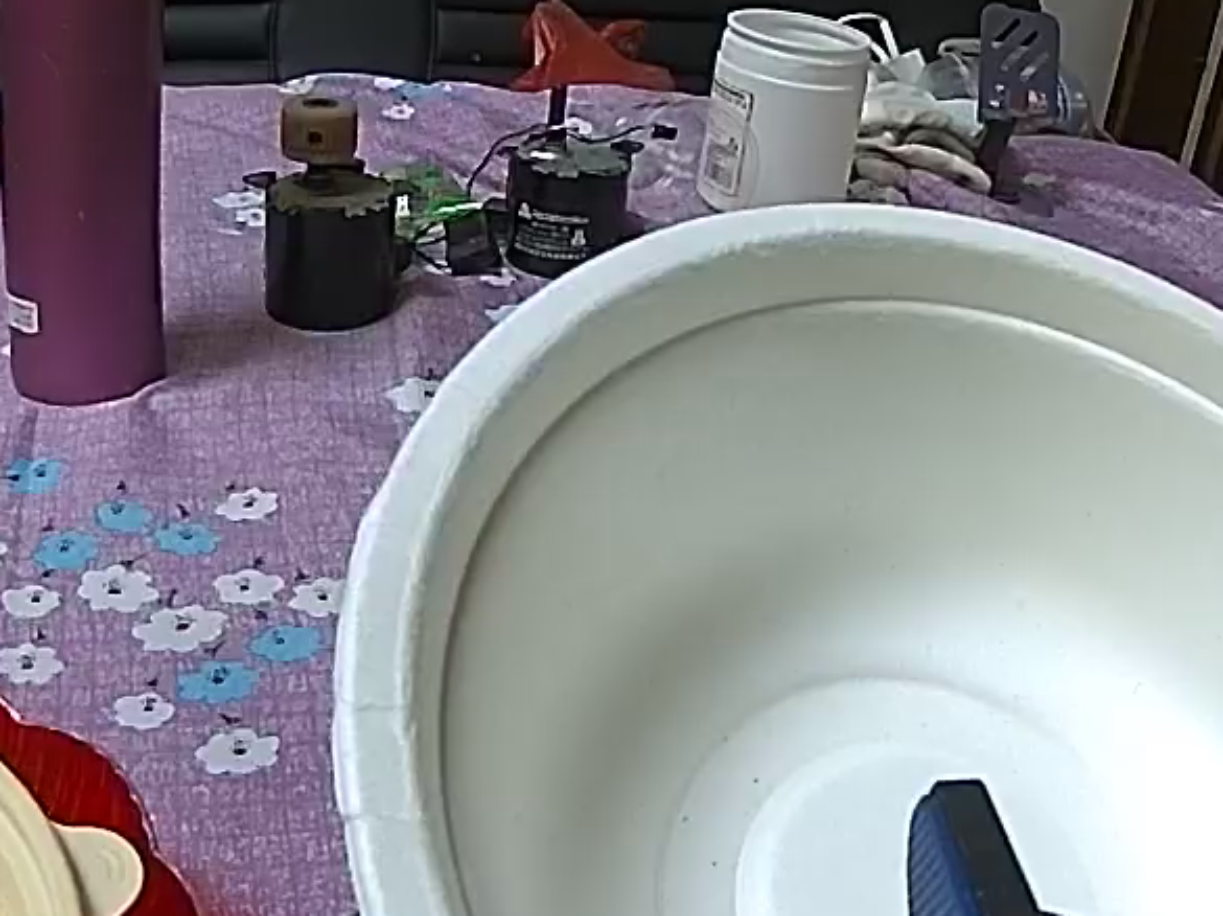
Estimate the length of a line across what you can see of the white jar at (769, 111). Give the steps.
Real size ≈ 8.1 cm
Opposite edges: (709, 103), (858, 125)
Size in pixels = √((858 − 709)² + (125 − 103)²) = 151 px
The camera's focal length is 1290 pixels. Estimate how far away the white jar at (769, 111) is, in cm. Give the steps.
Depth = focal length × real size / size in pixels = 1290 × 8.1 / 151 = 69.2 cm
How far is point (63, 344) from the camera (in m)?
0.430
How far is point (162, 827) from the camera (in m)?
0.291
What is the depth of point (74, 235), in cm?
41.7
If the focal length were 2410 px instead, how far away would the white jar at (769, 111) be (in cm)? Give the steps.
Depth = focal length × real size / size in pixels = 2410 × 8.1 / 151 = 129.3 cm
